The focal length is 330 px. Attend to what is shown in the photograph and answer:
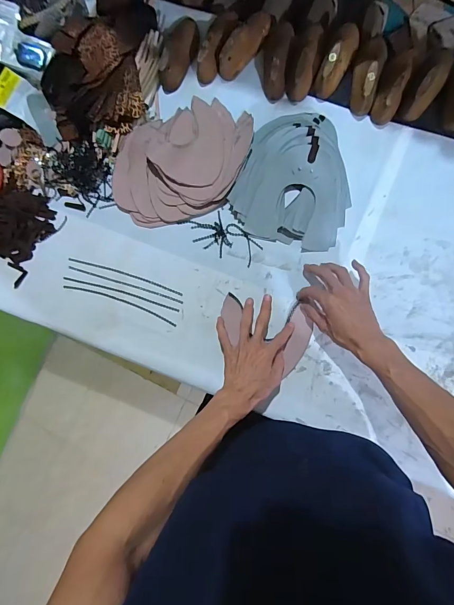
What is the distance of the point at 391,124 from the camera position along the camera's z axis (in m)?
0.598

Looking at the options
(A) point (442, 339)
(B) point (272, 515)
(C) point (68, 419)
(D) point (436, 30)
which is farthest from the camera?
(C) point (68, 419)

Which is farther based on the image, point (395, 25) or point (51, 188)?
point (395, 25)

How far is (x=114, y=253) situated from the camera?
2.129 ft

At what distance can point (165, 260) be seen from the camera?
25.13 inches

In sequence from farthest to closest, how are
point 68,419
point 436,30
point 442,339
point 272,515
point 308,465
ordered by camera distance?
point 68,419 > point 436,30 > point 442,339 > point 308,465 > point 272,515

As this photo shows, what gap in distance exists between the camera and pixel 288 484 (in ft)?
1.139

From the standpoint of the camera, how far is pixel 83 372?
1442 millimetres

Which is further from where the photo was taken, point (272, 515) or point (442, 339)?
point (442, 339)

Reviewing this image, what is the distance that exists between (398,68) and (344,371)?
52.9 cm

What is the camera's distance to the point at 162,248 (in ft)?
2.094

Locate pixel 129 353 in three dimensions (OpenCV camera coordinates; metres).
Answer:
(-0.184, 0.097, 0.629)

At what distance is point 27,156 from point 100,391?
3.482 ft

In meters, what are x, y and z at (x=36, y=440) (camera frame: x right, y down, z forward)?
(-0.866, 0.626, 1.504)

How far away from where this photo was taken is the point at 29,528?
1.458m

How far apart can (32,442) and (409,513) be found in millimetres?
1628

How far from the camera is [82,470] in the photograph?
1449 millimetres

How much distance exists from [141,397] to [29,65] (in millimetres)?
1215

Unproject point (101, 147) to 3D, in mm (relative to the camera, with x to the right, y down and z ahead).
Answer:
(-242, -300, 640)

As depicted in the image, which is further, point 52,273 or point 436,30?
point 436,30

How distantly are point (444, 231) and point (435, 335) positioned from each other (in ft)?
0.601

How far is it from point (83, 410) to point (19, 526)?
60.8 cm

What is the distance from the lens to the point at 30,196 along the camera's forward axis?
66.4 centimetres
